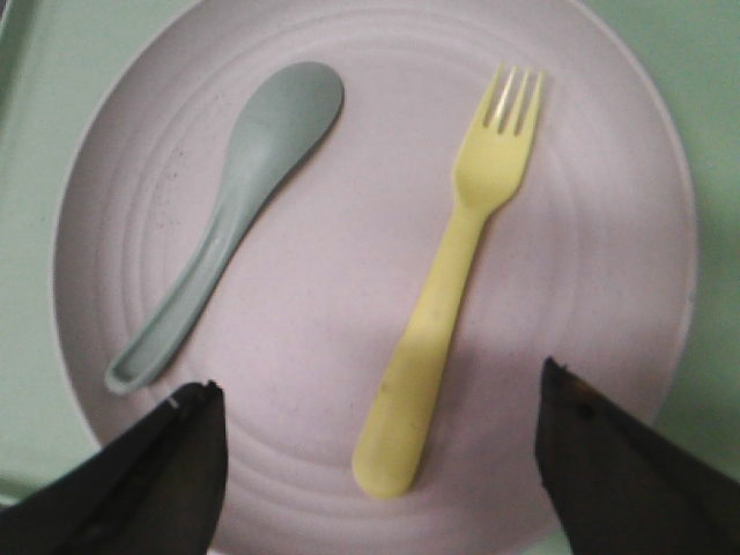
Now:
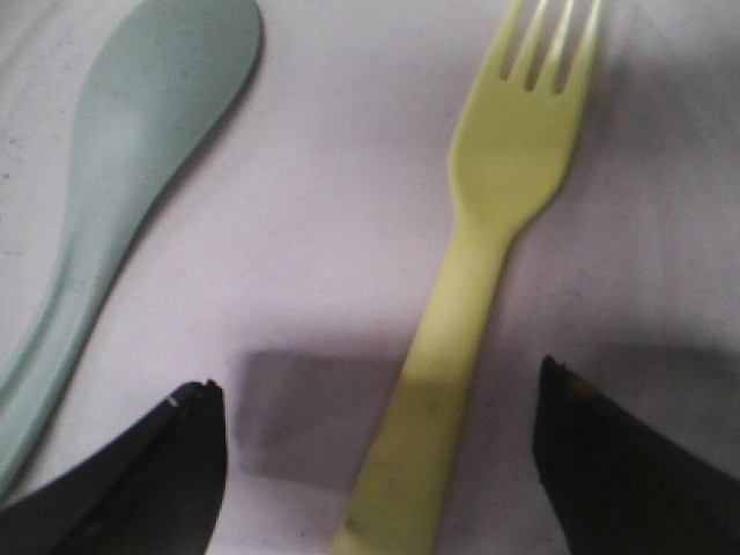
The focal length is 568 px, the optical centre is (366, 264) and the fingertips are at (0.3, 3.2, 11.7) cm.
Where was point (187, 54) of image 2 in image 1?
[302, 103]
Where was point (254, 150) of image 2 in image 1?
[334, 164]
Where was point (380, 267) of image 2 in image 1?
[407, 236]
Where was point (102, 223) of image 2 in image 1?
[241, 200]
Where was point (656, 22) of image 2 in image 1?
[574, 99]
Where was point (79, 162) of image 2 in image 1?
[231, 160]
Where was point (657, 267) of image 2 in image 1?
[573, 255]
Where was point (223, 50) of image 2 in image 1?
[321, 102]
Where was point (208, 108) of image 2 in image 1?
[310, 136]
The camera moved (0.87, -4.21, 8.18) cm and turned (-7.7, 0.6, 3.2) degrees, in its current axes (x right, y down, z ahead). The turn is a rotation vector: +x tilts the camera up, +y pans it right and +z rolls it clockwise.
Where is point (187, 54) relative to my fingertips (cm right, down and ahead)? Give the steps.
In image 1: (302, 103)
Lens distortion: small
With the camera's turn undone = (302, 103) rotated by (7.7, -0.6, -3.2) degrees = (281, 21)
Shift in x = 281 - 187 = 94 px
Pixels from centre = 281 - 366 = -85 px
Depth = (focal length · move right - pixels from centre · move ahead) / shift = (568 · 0.87 - (-85) · 8.18) / 94 = (494.16 - (-695.3)) / 94 = 1189.46 / 94 = 12.7 cm
Right of the camera = (x - centre x) · depth / focal length = (187 - 366) · 12.7 / 568 = -4.0 cm
Down from the camera = (y - centre y) · depth / focal length = (54 - 264) · 12.7 / 568 = -4.7 cm
Offset = (right, down, depth) - fingertips = (-4.0, -4.7, 12.7) - (0.3, 3.2, 11.7) = (-4.3, -7.9, 1.0) cm
Between the fingers? no
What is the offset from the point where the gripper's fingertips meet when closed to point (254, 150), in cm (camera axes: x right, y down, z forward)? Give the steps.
In image 1: (334, 164)
Lens distortion: small
With the camera's turn undone = (334, 164) rotated by (7.7, -0.6, -3.2) degrees = (319, 85)
Shift in x = 319 - 254 = 65 px
Pixels from centre = 319 - 366 = -47 px
Depth = (focal length · move right - pixels from centre · move ahead) / shift = (568 · 0.87 - (-47) · 8.18) / 65 = (494.16 - (-384.46)) / 65 = 878.62 / 65 = 13.5 cm
Right of the camera = (x - centre x) · depth / focal length = (254 - 366) · 13.5 / 568 = -2.7 cm
Down from the camera = (y - centre y) · depth / focal length = (150 - 264) · 13.5 / 568 = -2.7 cm
Offset = (right, down, depth) - fingertips = (-2.7, -2.7, 13.5) - (0.3, 3.2, 11.7) = (-3.0, -5.9, 1.8) cm
Between the fingers? no
